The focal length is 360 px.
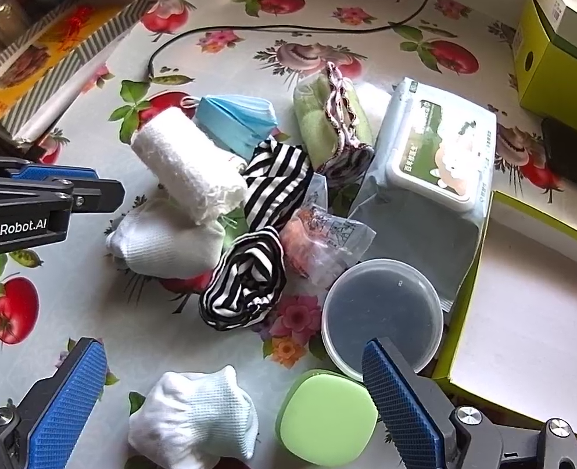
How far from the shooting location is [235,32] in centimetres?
40.6

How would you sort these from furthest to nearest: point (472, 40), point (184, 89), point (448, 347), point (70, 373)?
point (472, 40)
point (184, 89)
point (448, 347)
point (70, 373)

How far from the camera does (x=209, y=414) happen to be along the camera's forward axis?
0.19 m

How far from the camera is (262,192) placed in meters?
0.26

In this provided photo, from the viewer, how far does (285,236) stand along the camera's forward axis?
25.1cm

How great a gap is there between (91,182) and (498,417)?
0.30 meters

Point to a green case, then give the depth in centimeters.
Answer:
(326,418), 16.7 centimeters

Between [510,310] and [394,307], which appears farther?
[510,310]

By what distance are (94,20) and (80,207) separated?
20.97 inches

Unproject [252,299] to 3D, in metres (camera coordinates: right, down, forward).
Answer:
(-0.024, 0.043, 0.235)

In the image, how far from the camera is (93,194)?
0.16 meters

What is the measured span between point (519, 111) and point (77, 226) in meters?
0.49

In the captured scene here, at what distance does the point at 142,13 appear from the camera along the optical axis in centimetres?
46.2

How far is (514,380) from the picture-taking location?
0.709ft

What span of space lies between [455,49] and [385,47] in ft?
0.33

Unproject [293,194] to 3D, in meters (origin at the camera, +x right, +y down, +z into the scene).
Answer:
(0.004, -0.030, 0.265)

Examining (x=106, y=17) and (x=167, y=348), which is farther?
(x=106, y=17)

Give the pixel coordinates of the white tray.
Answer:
(552, 330)

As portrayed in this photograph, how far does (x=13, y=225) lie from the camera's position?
0.09 m
